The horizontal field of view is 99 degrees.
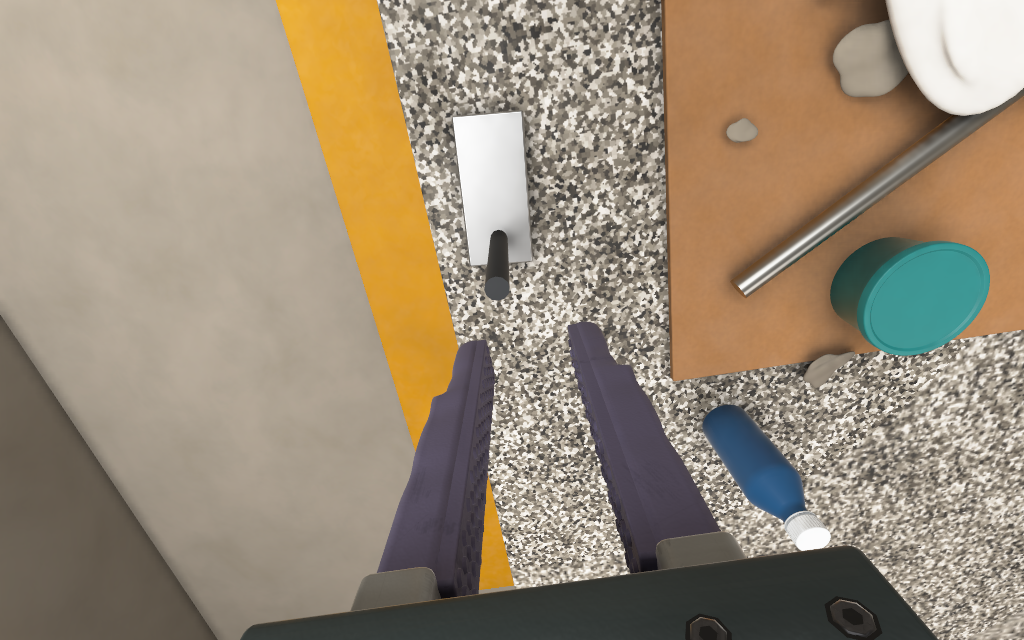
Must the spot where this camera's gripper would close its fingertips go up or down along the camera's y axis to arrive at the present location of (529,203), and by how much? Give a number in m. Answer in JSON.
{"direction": "up", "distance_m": 0.119}

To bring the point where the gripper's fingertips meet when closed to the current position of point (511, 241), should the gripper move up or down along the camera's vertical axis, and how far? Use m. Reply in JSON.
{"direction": "up", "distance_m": 0.084}

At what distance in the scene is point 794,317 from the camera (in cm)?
44.7

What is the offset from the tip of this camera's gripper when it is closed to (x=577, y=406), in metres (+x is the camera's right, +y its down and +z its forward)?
(0.066, 0.085, 0.328)

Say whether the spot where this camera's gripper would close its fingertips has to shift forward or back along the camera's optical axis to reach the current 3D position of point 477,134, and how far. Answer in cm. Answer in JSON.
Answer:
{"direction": "forward", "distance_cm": 20.4}

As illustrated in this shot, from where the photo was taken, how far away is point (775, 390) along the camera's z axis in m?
0.492

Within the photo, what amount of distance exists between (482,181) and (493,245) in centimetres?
7.2

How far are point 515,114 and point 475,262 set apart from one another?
131 millimetres

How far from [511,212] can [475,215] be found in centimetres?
3.3

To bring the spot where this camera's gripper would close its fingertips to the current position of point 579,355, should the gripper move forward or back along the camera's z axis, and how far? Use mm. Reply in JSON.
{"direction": "back", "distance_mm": 29}

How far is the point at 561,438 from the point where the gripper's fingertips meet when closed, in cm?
37.0

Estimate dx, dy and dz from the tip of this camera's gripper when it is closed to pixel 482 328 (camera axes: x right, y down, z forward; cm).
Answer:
(-3.7, -0.3, 28.8)

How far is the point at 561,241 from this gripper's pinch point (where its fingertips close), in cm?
27.2

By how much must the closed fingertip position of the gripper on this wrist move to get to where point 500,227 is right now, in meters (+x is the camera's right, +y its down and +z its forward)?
(-0.017, -0.096, 0.235)

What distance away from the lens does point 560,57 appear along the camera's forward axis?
0.362m

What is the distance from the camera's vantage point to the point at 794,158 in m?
0.387

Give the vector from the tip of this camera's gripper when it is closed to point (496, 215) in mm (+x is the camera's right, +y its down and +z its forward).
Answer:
(-21, -106, 231)

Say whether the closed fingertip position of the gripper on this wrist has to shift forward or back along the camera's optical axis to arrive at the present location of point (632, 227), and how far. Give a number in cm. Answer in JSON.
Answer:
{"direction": "forward", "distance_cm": 25.0}

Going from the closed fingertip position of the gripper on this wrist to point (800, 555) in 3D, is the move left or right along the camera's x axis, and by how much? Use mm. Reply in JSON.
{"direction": "right", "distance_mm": 29}

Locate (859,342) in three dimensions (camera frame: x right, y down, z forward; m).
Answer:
(0.361, 0.023, 0.459)
